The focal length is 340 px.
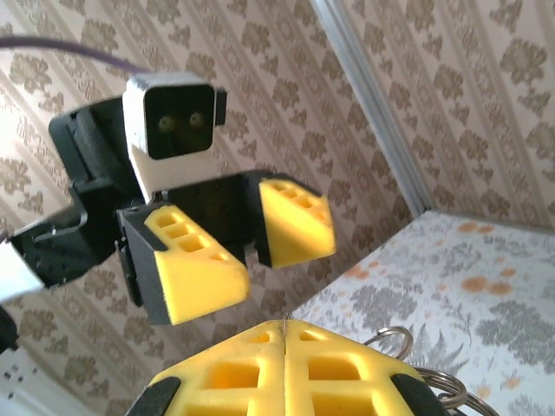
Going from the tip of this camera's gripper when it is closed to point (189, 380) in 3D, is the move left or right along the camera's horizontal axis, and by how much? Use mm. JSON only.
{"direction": "left", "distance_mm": 18}

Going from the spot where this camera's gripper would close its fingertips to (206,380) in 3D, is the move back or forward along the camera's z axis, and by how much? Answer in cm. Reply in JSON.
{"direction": "back", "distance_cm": 2.9}

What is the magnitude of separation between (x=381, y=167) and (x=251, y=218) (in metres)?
0.719

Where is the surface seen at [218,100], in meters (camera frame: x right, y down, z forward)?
(-0.036, -0.063, 0.201)

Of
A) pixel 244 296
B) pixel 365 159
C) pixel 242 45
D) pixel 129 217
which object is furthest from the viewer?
pixel 365 159

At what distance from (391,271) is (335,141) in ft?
1.093

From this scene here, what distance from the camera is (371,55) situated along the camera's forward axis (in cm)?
75.8

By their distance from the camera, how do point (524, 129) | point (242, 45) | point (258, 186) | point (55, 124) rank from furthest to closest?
point (242, 45) → point (524, 129) → point (55, 124) → point (258, 186)

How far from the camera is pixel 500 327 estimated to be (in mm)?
479

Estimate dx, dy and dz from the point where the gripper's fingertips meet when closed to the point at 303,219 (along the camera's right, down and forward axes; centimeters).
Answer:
(1.2, -2.9, 9.1)

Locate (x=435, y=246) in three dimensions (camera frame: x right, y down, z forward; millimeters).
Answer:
(331, 83, 717)

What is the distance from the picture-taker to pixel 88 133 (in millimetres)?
236

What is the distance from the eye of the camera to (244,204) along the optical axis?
8.90 inches

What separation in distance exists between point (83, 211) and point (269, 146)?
55.0 cm

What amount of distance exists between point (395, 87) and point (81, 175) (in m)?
0.688

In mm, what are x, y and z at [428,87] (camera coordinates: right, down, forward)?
(298, -240, 674)

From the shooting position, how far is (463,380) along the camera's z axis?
1.448 feet

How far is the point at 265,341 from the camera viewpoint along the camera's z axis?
0.078 m

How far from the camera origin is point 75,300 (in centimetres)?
69.6

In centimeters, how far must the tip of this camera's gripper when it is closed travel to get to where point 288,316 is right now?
76.4

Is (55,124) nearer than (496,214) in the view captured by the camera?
Yes

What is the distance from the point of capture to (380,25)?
0.688m

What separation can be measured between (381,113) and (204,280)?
2.585ft

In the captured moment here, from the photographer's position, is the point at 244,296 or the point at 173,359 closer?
the point at 244,296

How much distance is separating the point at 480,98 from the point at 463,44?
0.319 ft

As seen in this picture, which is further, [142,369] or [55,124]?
[142,369]

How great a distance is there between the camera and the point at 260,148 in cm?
77.6
